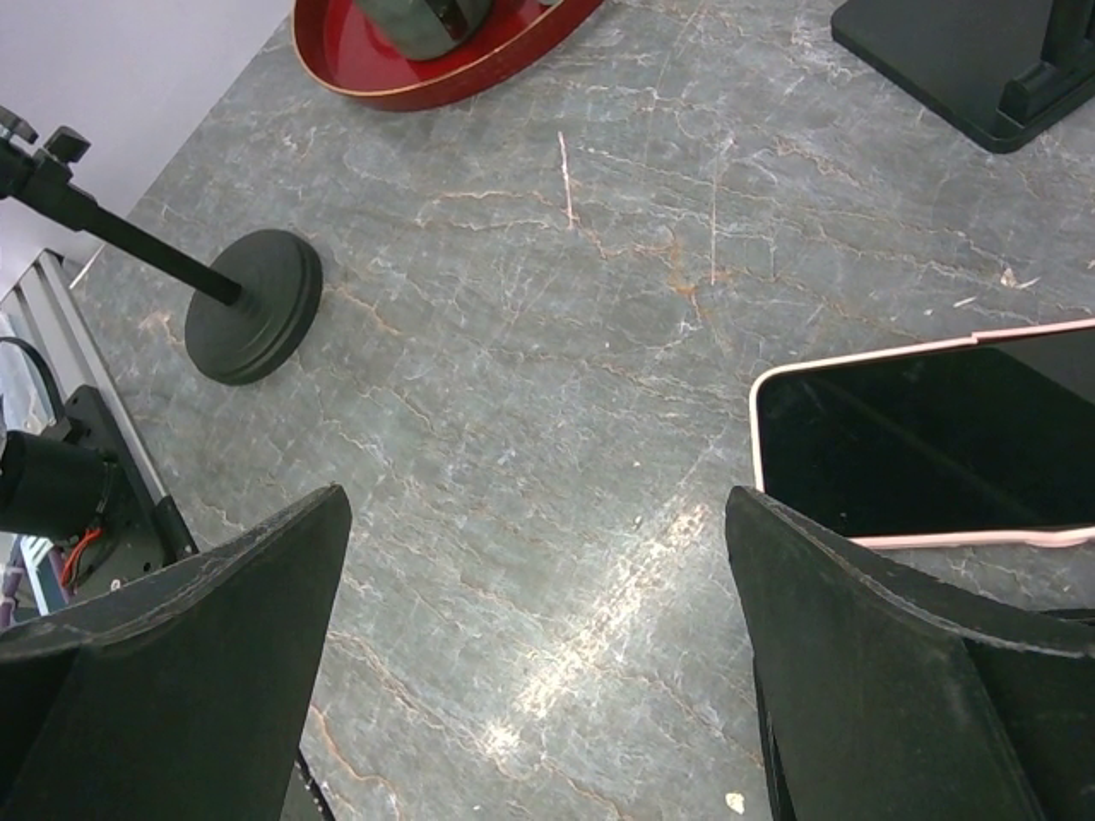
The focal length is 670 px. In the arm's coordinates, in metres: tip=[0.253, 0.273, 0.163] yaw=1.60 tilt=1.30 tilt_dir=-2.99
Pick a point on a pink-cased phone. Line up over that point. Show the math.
Pink-cased phone: pixel (1070, 537)
Going straight down, the gripper lands at: (692, 591)
Gap right in the picture ≈ 0.128 m
Gap up in the picture ≈ 0.006 m
Picture right, in the arm's axes = (cos(yaw), sin(yaw)) = (cos(1.60), sin(1.60)) = (-0.029, 1.000)
Picture up, in the arm's axes = (-sin(yaw), cos(yaw)) = (-1.000, -0.029)
Move = gap right × picture right + gap up × picture up = 0.128 × (-0.029, 1.000) + 0.006 × (-1.000, -0.029) = (-0.010, 0.128) m
Goal = tip + move = (0.253, 0.273) + (-0.010, 0.128) = (0.243, 0.401) m
Length of the move = √((-0.010)² + 0.128²) = 0.128 m
Lined up to begin with (within 0.02 m)? 0.128 ≥ 0.02, so no
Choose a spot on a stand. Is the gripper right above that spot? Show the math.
Stand: pixel (1001, 67)
Going straight down, the gripper lands at: (692, 591)
Gap right in the picture ≈ 0.156 m
Gap up in the picture ≈ 0.202 m
Picture right, in the arm's axes = (cos(yaw), sin(yaw)) = (cos(1.60), sin(1.60)) = (-0.029, 1.000)
Picture up, in the arm's axes = (-sin(yaw), cos(yaw)) = (-1.000, -0.029)
Move = gap right × picture right + gap up × picture up = 0.156 × (-0.029, 1.000) + 0.202 × (-1.000, -0.029) = (-0.207, 0.150) m
Goal = tip + move = (0.253, 0.273) + (-0.207, 0.150) = (0.046, 0.423) m
Length of the move = √((-0.207)² + 0.150²) = 0.256 m
Lined up (within 0.02 m)? 0.256 ≥ 0.02, so no
